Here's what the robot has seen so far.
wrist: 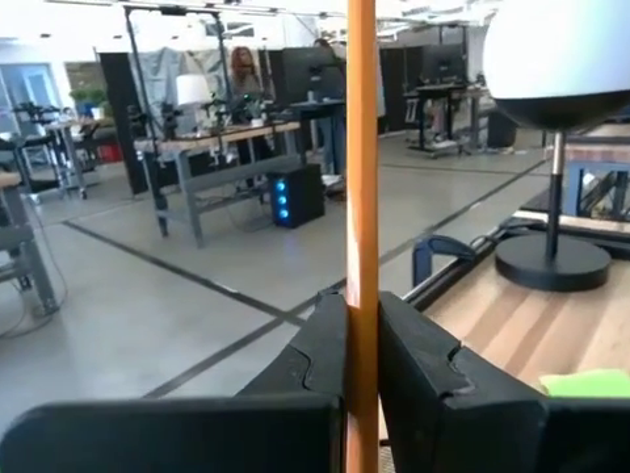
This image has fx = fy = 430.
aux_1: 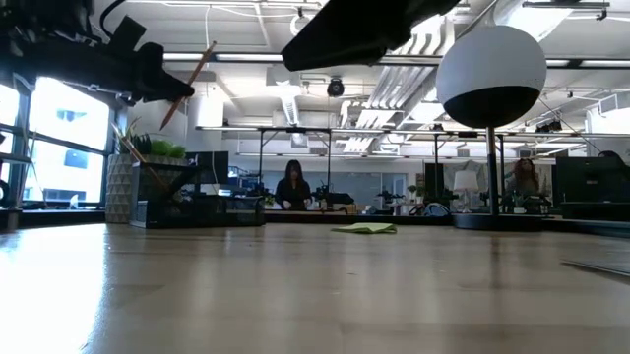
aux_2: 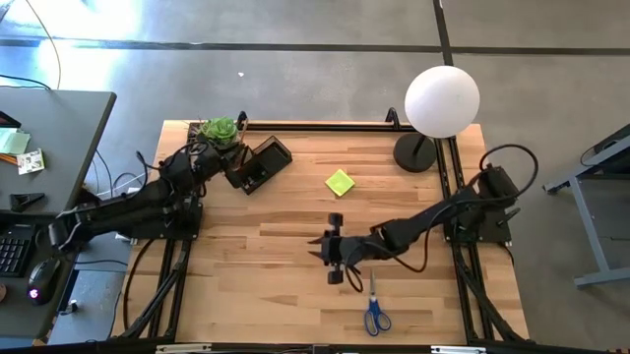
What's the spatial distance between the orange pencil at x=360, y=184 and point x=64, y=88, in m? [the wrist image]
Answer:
6.14 m.
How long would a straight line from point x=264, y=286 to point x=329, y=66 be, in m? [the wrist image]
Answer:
2.80 m.
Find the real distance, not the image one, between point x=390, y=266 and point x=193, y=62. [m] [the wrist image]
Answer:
2.83 m.
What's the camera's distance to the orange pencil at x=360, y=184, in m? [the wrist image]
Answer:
0.09 m.
